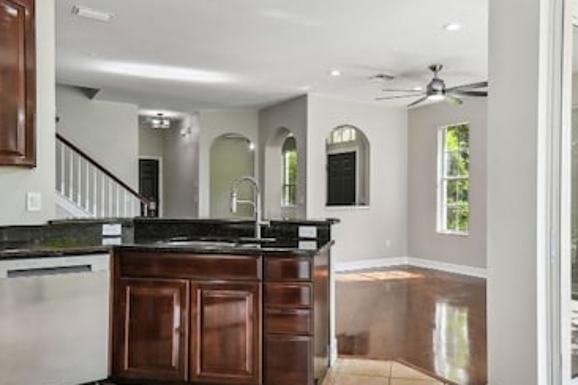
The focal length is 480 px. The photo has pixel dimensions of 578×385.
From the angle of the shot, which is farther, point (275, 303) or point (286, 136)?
point (286, 136)

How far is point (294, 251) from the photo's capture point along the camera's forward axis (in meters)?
2.86

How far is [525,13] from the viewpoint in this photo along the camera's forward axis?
8.11 feet

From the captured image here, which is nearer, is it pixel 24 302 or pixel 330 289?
pixel 24 302

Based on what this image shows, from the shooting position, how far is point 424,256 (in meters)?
8.06

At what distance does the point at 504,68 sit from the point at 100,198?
579 centimetres

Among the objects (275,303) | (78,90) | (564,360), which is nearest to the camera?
(564,360)

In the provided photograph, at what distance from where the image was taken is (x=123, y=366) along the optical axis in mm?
3065

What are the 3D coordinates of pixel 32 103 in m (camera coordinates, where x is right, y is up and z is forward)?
(-1.60, 0.56, 3.12)

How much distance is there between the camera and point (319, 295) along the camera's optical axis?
9.91 feet

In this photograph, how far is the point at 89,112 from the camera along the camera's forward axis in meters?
7.82

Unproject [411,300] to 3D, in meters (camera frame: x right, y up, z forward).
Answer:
(1.47, -1.29, 5.56)

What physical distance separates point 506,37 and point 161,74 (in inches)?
191

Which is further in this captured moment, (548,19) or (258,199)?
(258,199)

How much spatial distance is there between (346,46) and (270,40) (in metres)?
0.81

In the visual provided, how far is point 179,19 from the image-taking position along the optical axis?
4.37 metres

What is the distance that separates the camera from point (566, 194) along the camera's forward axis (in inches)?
95.9

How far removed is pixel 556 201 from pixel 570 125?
1.43 feet

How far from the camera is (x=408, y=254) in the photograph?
8381 mm

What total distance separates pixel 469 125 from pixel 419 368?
4.94m

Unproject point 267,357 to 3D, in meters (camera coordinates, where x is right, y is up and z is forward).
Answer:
(-0.12, -1.00, 2.88)

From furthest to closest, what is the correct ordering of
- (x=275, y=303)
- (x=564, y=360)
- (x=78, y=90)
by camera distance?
(x=78, y=90) → (x=275, y=303) → (x=564, y=360)

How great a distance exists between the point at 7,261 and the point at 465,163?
252 inches
